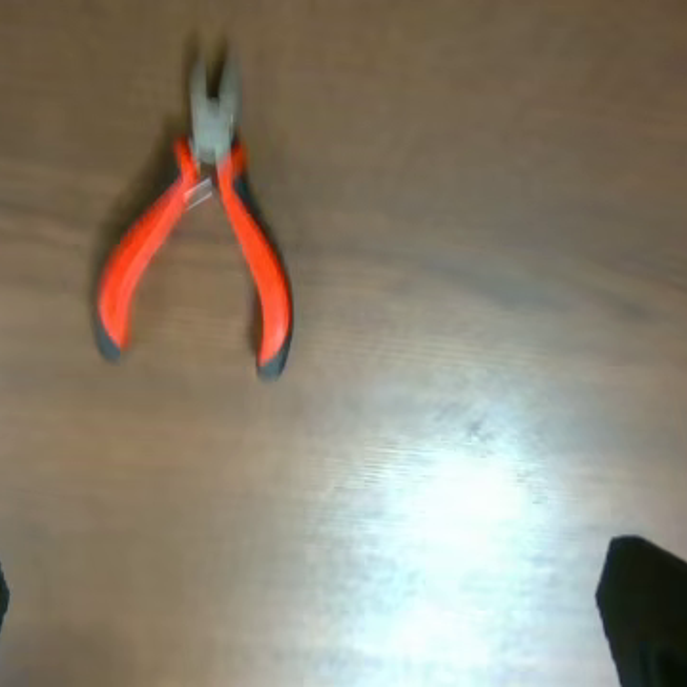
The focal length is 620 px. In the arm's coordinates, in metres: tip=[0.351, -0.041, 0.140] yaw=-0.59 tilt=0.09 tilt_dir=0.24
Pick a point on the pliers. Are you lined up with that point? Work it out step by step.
Pliers: at (212, 165)
Where the gripper would land: (277, 304)
Error right in the image: about -0.021 m
Error up in the image: about 0.048 m
Image right, in the arm's axes = (cos(yaw), sin(yaw)) = (cos(-0.59), sin(-0.59)) = (0.831, -0.556)
Image up, in the arm's axes = (-sin(yaw), cos(yaw)) = (0.556, 0.831)
Move = error right * image right + error up * image up = -0.021 * (0.831, -0.556) + 0.048 * (0.556, 0.831) = (0.009, 0.052) m
Goal = tip + move = (0.351, -0.041) + (0.009, 0.052) = (0.360, 0.011) m
Length of the move = sqrt(0.009^2 + 0.052^2) = 0.053 m
Lined up (within 0.02 m)? 0.053 >= 0.02, so no
